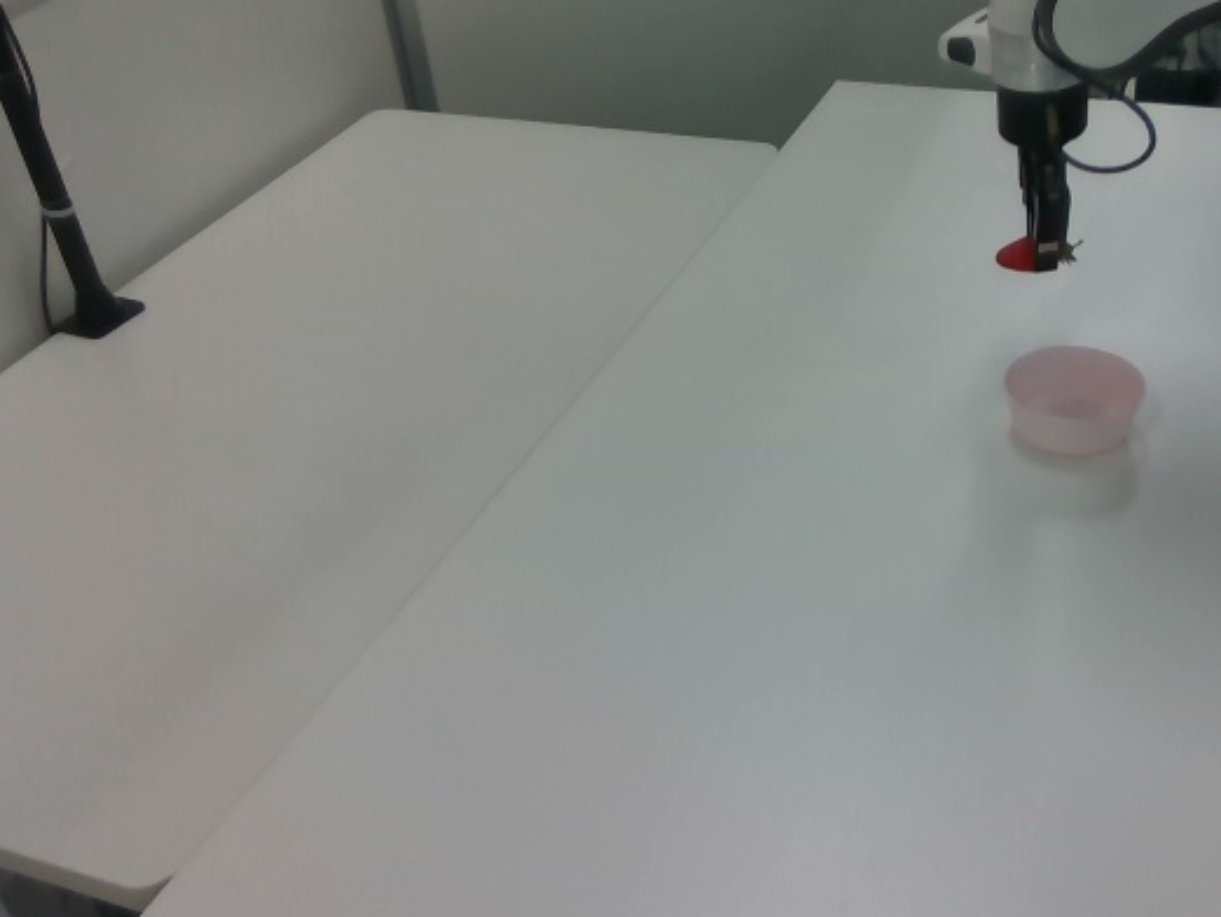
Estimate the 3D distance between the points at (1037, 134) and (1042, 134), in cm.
0.4
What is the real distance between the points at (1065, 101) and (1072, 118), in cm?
1.8
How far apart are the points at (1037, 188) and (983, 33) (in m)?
0.140
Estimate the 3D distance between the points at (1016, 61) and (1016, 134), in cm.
6.9
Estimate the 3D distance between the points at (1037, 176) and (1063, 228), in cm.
4.9
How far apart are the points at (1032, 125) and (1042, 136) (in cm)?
1.3
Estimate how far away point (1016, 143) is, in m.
1.190
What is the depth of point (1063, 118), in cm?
116.6
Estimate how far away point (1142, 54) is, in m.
0.996
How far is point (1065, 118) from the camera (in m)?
1.167
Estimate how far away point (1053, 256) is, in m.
1.254
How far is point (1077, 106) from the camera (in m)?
1.168
